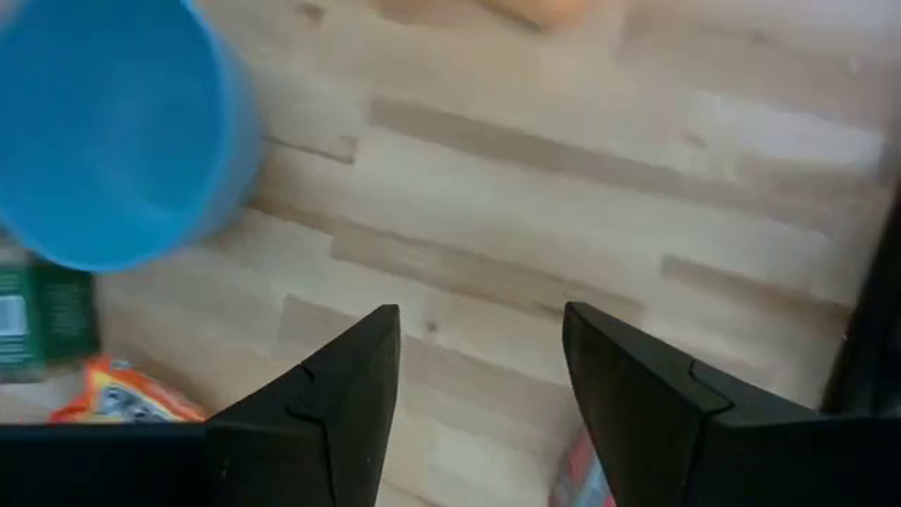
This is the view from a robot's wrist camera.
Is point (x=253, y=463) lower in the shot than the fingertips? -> Yes.
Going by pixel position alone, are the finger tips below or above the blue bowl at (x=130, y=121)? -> The finger tips appear below the blue bowl at (x=130, y=121) in the photo.
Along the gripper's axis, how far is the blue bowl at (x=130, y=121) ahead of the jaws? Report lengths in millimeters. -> About 200mm along the axis.
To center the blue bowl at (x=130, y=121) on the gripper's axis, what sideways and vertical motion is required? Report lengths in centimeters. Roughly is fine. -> The gripper should go 21cm left and 3cm up.
